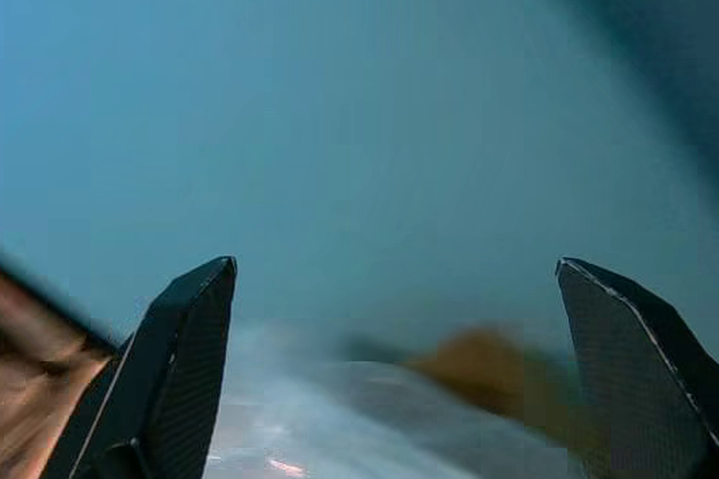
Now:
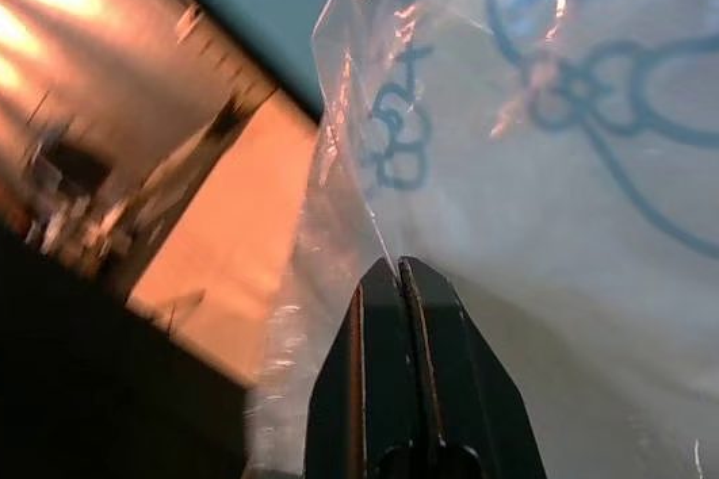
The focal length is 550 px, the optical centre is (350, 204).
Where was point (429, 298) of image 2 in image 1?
on the gripper
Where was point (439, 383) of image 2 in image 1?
on the gripper
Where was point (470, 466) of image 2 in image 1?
on the gripper
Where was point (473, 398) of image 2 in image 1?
on the gripper
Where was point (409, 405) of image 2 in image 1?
on the gripper
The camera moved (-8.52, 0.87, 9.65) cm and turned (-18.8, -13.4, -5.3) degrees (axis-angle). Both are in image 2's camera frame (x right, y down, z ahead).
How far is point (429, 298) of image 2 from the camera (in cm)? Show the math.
Match in image 1: it moves with the camera, so can't triangulate
Estimated depth ~ 8.7 cm
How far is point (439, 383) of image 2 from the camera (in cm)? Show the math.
Match in image 1: it moves with the camera, so can't triangulate
Estimated depth ~ 7.3 cm
